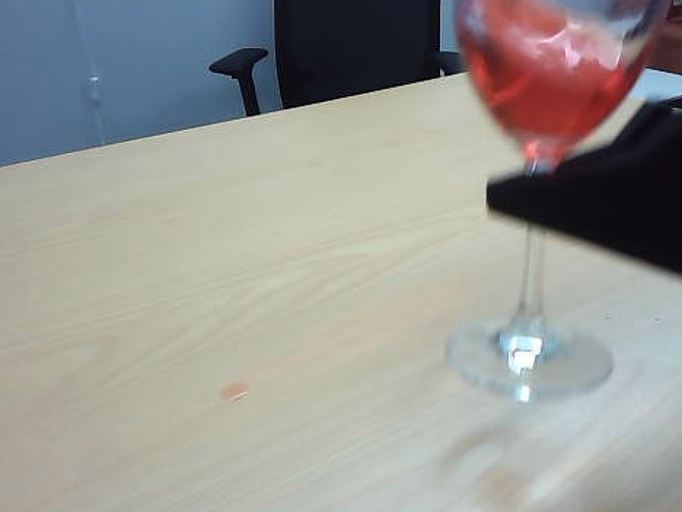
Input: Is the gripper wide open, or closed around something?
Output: Closed around something
Input: Report the depth value at the office chair at (350, 16). Answer in a sentence.
Output: The camera is 1814 mm from the office chair at (350, 16).
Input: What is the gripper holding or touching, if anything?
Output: The stem of a wine glass
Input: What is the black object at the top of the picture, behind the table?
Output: An office chair
Input: Which has the lower depth value, pixel (107, 393) or pixel (483, 159)? Answer in a sentence.
Output: The nearer one is pixel (107, 393).
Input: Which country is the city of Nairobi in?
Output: Kenya
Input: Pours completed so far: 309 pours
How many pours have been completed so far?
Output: 309 pours
Input: What is the distance between the camera and pixel (184, 327)? Answer in a sentence.
Output: The depth is 414 mm.
